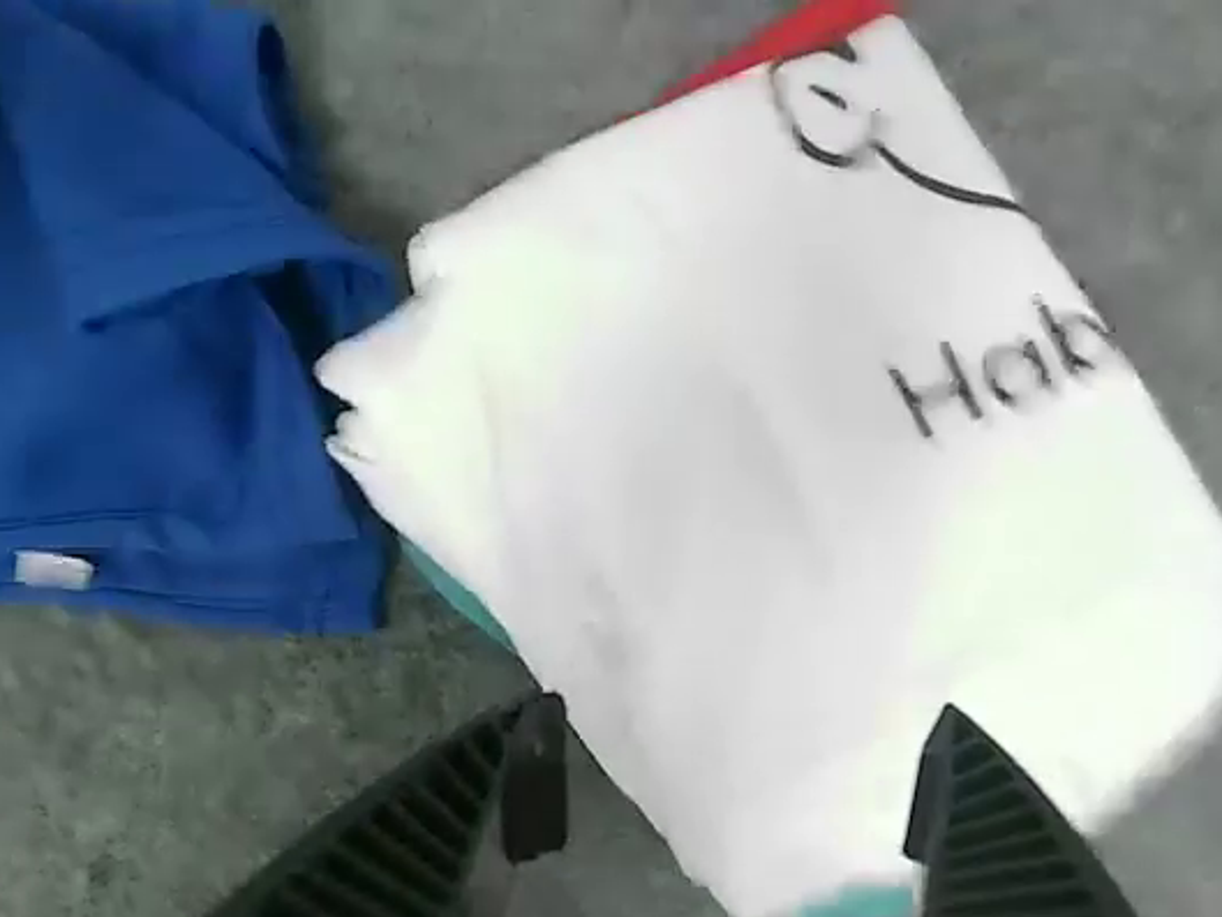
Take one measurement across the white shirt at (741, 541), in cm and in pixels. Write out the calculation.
Real span ~ 14.7 cm
Edges: (536, 678), (1093, 309)
Span in the image = sqrt((1093 - 536)**2 + (678 - 309)**2) = 668 px
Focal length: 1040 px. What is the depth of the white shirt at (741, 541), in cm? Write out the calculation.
Depth = focal length * real span / span in the image = 1040 * 14.7 / 668 = 22.9 cm
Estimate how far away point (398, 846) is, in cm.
10.0
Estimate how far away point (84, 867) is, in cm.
25.7
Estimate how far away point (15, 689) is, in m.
0.253
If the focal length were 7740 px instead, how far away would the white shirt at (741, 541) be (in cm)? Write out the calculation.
Depth = focal length * real span / span in the image = 7740 * 14.7 / 668 = 170.3 cm
